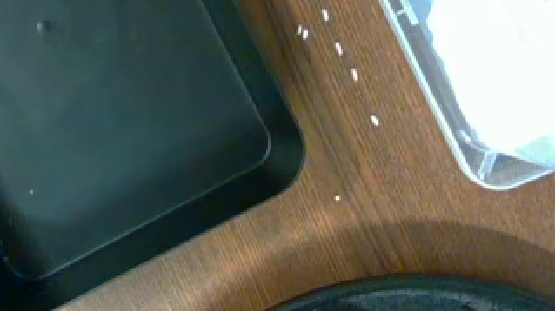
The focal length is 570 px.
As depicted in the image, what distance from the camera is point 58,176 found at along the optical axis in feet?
1.00

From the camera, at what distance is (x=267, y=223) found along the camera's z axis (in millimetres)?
332

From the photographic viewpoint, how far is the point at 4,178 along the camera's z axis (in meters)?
0.30

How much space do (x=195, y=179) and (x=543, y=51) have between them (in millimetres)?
201

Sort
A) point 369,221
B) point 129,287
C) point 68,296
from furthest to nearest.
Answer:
1. point 369,221
2. point 129,287
3. point 68,296

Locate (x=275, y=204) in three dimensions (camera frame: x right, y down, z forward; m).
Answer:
(-0.002, 0.028, 0.332)

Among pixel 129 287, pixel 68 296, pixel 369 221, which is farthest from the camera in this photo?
pixel 369 221

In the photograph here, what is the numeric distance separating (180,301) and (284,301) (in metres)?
0.06

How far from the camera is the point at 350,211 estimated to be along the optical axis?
34.1 cm

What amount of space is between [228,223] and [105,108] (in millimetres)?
97

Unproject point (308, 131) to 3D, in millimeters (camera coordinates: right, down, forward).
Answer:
(16, -14, 331)

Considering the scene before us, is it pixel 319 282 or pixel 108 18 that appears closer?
pixel 108 18

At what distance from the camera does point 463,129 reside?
13.56 inches

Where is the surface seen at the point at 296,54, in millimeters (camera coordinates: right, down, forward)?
(10, -57, 325)

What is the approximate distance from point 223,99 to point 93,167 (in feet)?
0.27

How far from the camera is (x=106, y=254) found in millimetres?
310

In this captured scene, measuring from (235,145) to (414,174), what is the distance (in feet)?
0.35

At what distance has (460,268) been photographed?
35.9 cm

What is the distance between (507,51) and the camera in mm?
323

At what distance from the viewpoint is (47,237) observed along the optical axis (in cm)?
30.7

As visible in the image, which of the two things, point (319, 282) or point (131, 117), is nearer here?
point (131, 117)

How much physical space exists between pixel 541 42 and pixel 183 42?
19.4 cm
